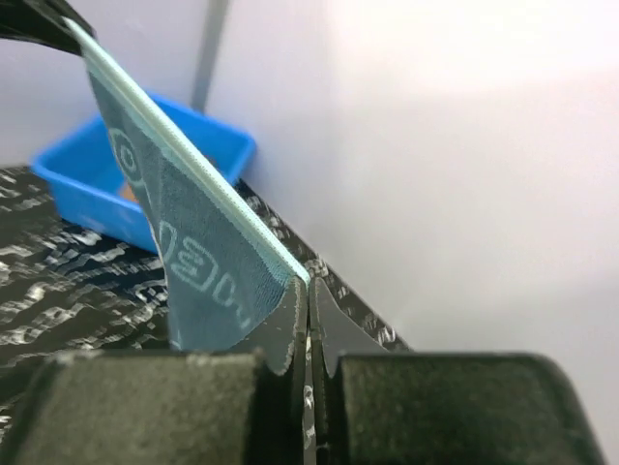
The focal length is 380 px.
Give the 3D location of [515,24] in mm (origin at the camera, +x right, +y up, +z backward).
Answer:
(282, 296, -523)

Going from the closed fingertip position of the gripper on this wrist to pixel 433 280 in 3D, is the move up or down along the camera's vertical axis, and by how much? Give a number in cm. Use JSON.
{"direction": "down", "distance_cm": 6.5}

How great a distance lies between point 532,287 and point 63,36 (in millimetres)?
669

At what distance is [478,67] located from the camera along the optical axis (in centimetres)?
56.8

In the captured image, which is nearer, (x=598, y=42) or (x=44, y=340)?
(x=598, y=42)

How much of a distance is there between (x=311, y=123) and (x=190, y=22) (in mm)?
373

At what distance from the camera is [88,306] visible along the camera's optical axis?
607 millimetres

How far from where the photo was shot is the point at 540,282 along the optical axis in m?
0.601

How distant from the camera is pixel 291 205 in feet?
3.031

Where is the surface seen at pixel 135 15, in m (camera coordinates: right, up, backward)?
(-0.364, 0.452, -0.768)

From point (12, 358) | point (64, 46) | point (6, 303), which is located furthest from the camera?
point (6, 303)

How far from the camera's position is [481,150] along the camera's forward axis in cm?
60.1

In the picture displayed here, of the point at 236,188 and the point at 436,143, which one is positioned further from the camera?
the point at 236,188

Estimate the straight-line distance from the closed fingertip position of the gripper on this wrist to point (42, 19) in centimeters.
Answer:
22.8

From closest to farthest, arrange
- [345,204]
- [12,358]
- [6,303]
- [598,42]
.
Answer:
[598,42] < [12,358] < [6,303] < [345,204]

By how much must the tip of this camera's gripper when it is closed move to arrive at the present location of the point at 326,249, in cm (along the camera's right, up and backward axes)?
(3.2, -1.0, -74.1)

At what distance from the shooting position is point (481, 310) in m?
0.682

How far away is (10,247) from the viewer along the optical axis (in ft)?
2.062

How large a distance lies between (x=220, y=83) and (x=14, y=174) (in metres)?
0.494

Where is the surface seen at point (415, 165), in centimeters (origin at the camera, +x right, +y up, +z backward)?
(18.4, 12.9, -68.1)

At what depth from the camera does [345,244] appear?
84.7cm

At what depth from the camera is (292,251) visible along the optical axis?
2.900ft

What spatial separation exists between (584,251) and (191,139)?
0.844m

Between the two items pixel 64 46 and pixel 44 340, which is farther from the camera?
pixel 44 340

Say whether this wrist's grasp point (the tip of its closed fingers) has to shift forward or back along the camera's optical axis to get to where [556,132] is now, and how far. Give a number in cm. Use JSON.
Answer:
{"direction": "forward", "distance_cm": 37.9}

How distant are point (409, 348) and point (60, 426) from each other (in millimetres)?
839

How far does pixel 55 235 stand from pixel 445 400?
0.801 meters
